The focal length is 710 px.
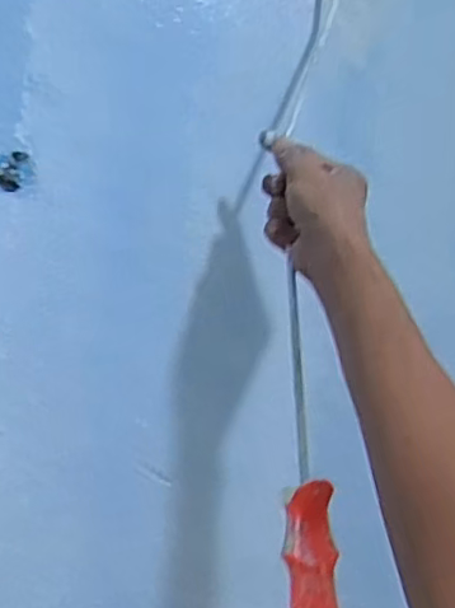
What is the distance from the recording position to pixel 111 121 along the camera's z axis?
1.824 feet

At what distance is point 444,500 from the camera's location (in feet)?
1.06

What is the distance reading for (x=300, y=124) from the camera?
0.60 m

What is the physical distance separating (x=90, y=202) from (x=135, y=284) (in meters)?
0.07

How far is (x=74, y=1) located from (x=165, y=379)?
11.62 inches

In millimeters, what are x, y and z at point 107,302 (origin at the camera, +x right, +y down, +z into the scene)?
(-94, -1, 555)

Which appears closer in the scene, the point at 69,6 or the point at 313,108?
the point at 69,6

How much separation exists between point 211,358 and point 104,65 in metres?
0.24

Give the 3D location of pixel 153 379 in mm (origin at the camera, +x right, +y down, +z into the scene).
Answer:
(-60, 61, 566)

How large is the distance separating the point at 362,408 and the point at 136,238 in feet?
0.82

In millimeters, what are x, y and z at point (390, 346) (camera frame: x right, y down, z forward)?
(89, 23, 386)

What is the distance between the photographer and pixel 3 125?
0.53 m

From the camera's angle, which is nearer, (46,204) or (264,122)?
(46,204)

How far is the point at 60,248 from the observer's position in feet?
1.78

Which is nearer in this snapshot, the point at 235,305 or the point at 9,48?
the point at 9,48

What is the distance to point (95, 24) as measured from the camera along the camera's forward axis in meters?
0.56

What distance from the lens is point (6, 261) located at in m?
0.53

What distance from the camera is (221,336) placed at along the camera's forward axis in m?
0.59

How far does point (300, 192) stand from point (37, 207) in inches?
8.14

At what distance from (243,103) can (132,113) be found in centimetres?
9.3

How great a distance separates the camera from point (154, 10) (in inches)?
22.41
